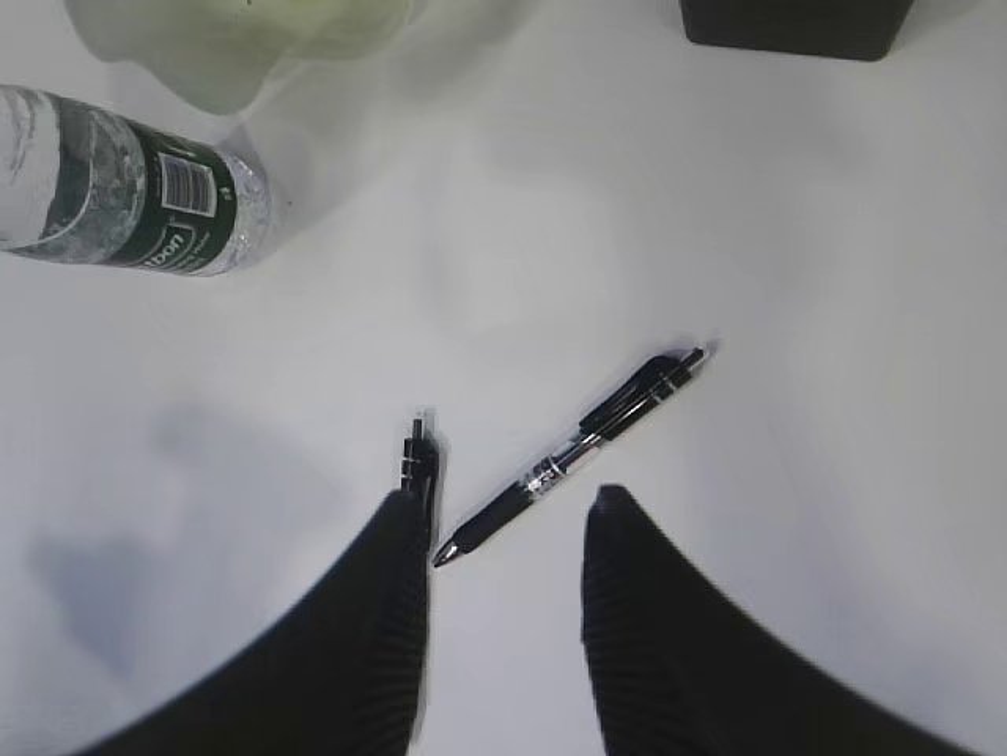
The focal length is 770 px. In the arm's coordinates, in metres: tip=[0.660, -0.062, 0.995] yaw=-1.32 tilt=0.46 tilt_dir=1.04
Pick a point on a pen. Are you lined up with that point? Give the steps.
Pen: at (666, 374)
Where the gripper would land: (655, 361)
Gap right in the image ≈ 0.005 m
Gap up in the image ≈ -0.004 m
Image right, in the arm's axes = (cos(yaw), sin(yaw)) = (cos(-1.32), sin(-1.32)) = (0.248, -0.969)
Image up, in the arm's axes = (-sin(yaw), cos(yaw)) = (0.969, 0.248)
Move = gap right × image right + gap up × image up = 0.005 × (0.248, -0.969) + (-0.004) × (0.969, 0.248) = (-0.003, -0.006) m
New position = tip + move = (0.660, -0.062) + (-0.003, -0.006) = (0.657, -0.068) m
Length of the move = √((-0.003)² + (-0.006)²) = 0.007 m
Lined up (within 0.02 m)? 0.007 < 0.02, so yes
